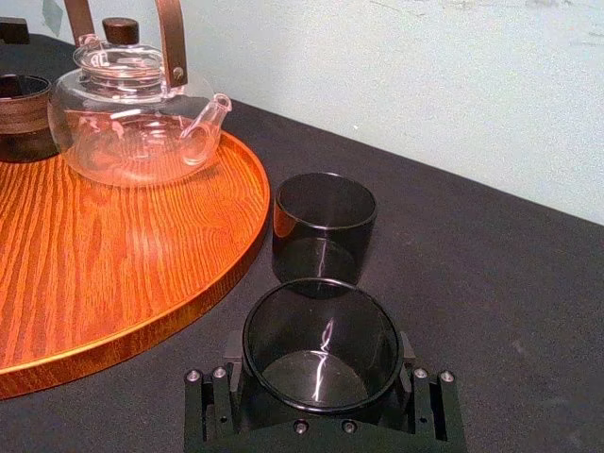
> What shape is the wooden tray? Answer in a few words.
Round, with a raised rim
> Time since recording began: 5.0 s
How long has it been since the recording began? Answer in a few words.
5.0 s
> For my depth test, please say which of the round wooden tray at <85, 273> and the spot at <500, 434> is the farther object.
round wooden tray at <85, 273>
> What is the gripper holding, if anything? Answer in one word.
Cup
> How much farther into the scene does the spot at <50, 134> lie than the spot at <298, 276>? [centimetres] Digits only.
9.3
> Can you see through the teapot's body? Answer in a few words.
Yes, it's clear glass
